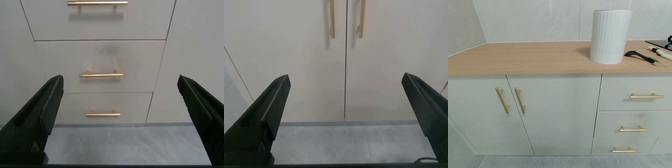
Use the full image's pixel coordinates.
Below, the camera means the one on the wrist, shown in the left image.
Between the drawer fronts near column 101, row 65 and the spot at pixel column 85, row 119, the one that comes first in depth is the drawer fronts near column 101, row 65.
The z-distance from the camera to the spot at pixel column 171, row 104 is 0.685 meters.
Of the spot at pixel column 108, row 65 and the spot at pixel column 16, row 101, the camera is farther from the spot at pixel column 16, row 101.
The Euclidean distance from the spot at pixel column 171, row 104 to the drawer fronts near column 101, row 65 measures 0.376 meters.
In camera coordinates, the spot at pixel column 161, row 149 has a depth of 0.730 meters.
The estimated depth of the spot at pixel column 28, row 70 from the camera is 0.531 meters.
